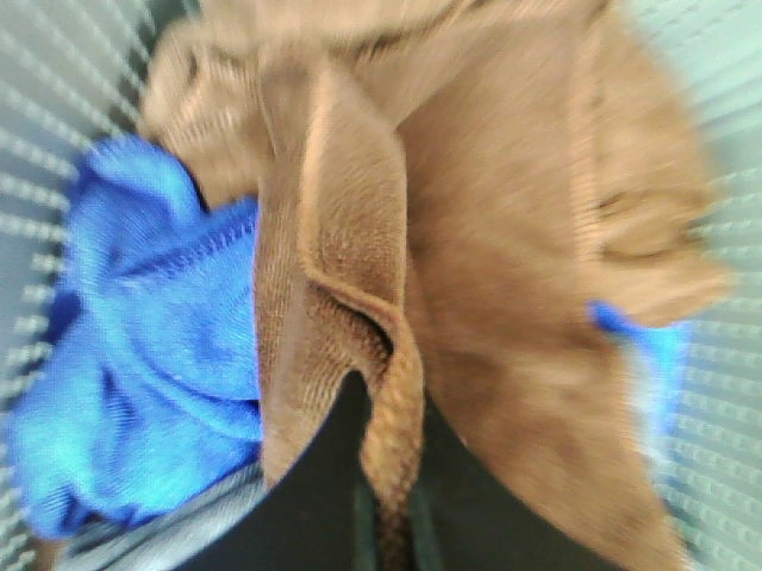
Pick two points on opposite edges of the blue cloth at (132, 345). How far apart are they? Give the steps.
True size ≈ 13.7 cm
Edge pixels: (129, 137), (135, 523)
Size in pixels = √((135 − 129)² + (523 − 137)²) = 386 px
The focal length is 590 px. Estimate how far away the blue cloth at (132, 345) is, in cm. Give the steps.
Depth = focal length × true size / size in pixels = 590 × 13.7 / 386 = 20.9 cm
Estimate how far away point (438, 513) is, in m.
0.070
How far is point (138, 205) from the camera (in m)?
0.210
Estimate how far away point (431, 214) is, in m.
0.233
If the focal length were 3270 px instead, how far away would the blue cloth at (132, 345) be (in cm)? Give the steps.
Depth = focal length × true size / size in pixels = 3270 × 13.7 / 386 = 116.1 cm
